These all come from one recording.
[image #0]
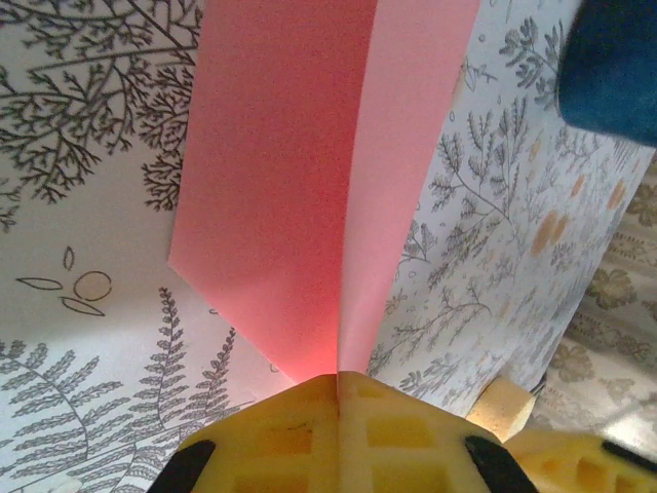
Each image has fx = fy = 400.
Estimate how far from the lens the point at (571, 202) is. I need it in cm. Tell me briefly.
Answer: About 33.5 centimetres.
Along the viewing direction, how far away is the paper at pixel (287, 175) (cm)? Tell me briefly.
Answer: Roughly 8.1 centimetres.
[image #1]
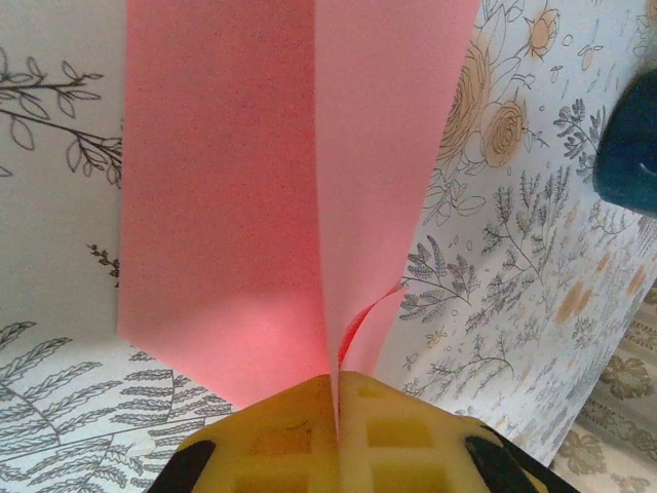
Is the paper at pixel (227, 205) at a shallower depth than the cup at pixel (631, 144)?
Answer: yes
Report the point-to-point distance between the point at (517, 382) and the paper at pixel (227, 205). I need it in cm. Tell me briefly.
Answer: Roughly 30.5 centimetres in a straight line.
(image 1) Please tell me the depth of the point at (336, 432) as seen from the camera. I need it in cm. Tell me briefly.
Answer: Somewhere near 6.6 centimetres.
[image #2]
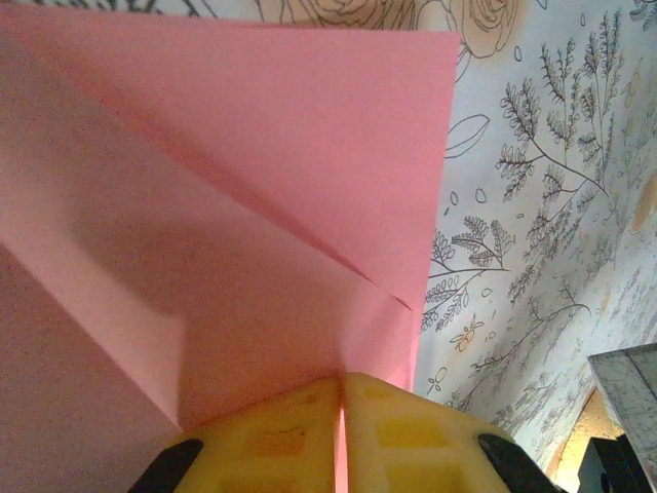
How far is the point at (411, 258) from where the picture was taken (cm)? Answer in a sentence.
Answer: It's about 9.4 centimetres away.
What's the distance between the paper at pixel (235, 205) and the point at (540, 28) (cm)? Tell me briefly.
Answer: About 9.7 centimetres apart.
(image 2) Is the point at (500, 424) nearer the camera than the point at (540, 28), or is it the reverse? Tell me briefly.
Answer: Going with the point at (540, 28).
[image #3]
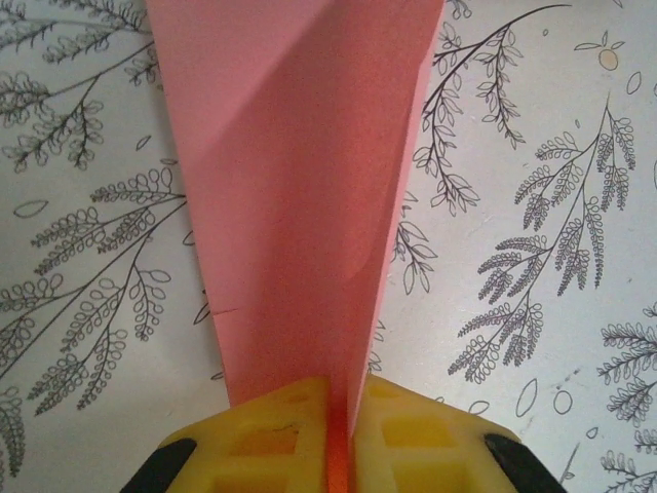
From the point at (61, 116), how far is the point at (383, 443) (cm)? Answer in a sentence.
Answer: They're about 10.4 centimetres apart.
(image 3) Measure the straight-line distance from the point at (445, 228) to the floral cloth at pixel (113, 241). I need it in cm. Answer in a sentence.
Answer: It comes to 8.6 centimetres.
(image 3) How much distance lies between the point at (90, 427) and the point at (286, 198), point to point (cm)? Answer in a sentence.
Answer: I'd say 6.7 centimetres.
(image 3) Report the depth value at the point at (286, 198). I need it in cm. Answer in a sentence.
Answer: The depth is 10.2 centimetres.
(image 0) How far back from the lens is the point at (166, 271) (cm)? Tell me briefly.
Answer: Somewhere near 9.7 centimetres.
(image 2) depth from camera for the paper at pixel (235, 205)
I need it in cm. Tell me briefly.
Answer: 6.2 centimetres.
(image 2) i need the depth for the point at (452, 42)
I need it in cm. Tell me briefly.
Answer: 8.2 centimetres.
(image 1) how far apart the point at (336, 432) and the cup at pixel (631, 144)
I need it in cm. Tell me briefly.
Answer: approx 24.2 centimetres
